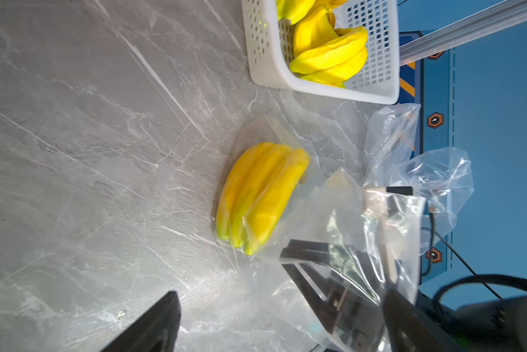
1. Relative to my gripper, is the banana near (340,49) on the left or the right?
With the gripper as reference, the banana near (340,49) sits to the right.
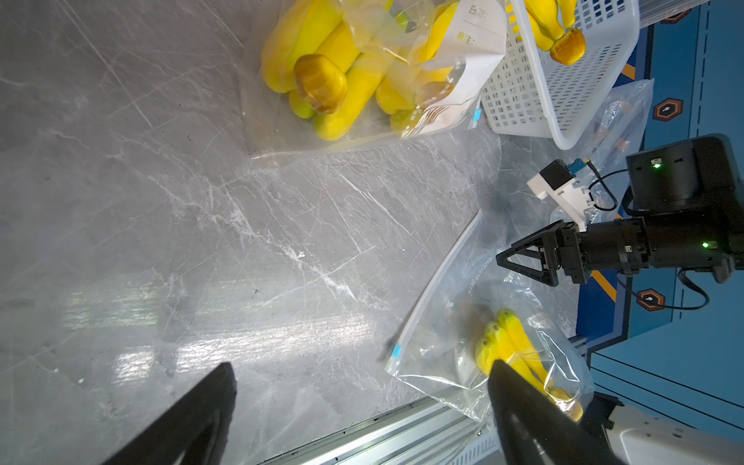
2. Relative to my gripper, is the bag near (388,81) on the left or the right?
With the gripper as reference, the bag near (388,81) sits to the right.
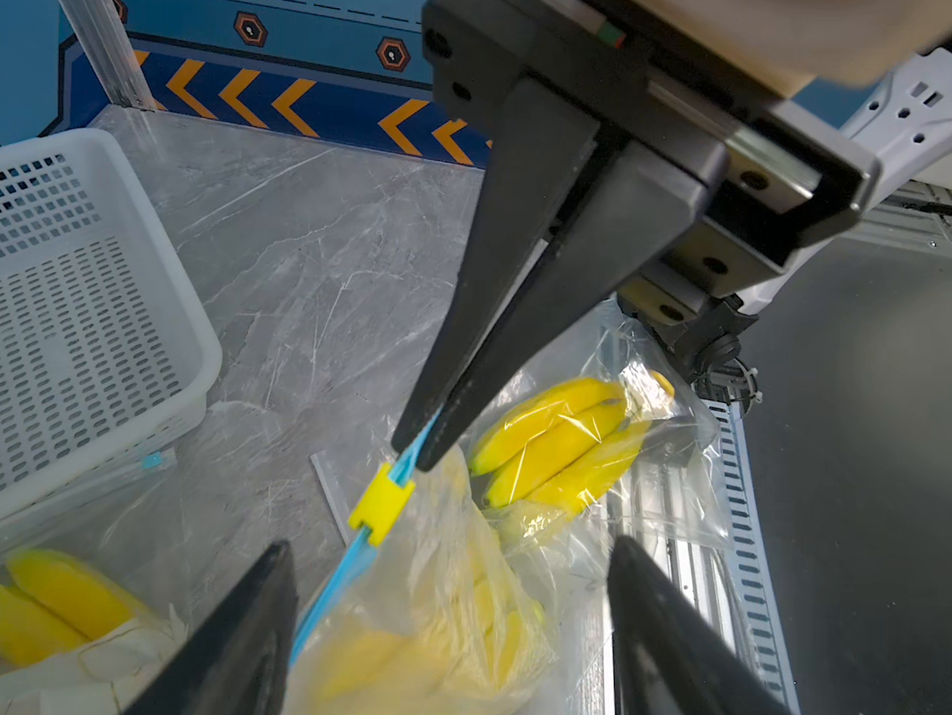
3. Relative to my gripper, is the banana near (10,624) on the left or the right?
With the gripper as reference, the banana near (10,624) sits to the left.
